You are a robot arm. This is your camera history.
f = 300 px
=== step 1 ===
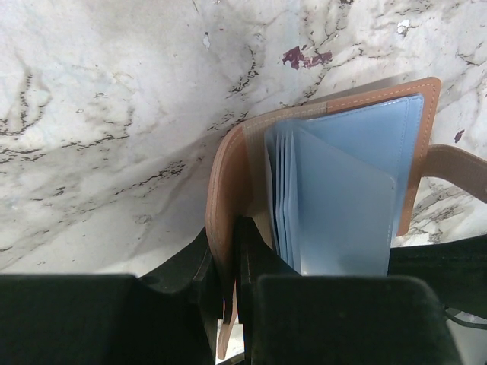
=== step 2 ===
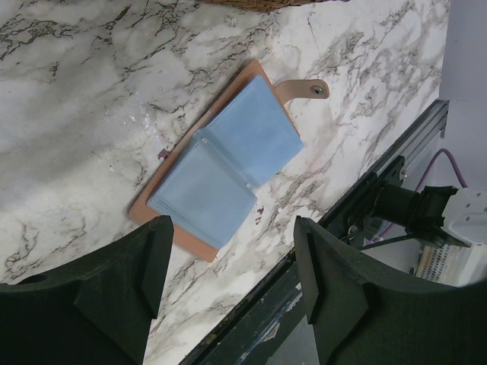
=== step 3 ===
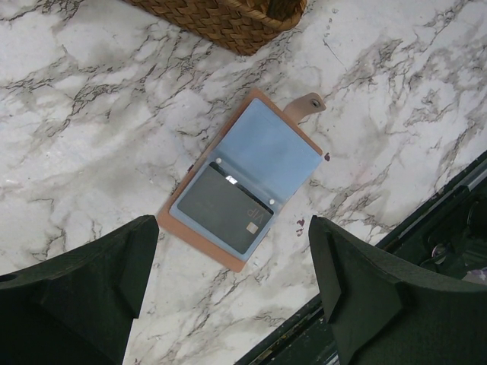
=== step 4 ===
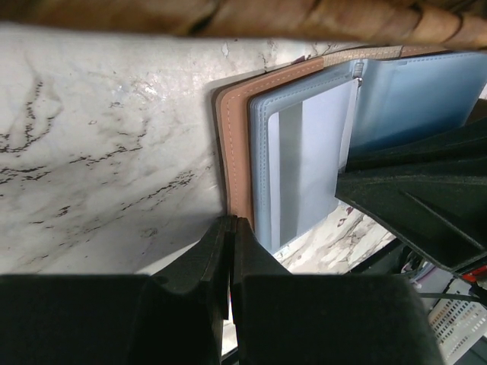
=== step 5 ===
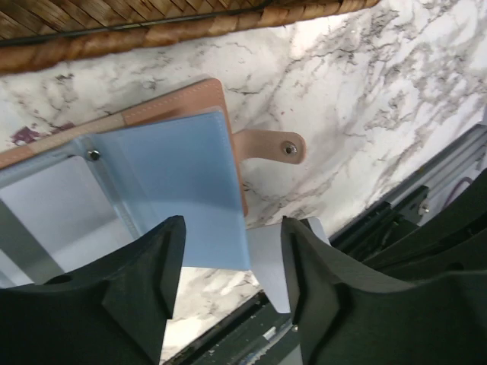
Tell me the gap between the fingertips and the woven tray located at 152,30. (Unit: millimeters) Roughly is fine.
96 millimetres
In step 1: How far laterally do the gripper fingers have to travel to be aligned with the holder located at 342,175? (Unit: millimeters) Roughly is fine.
Right 50 millimetres
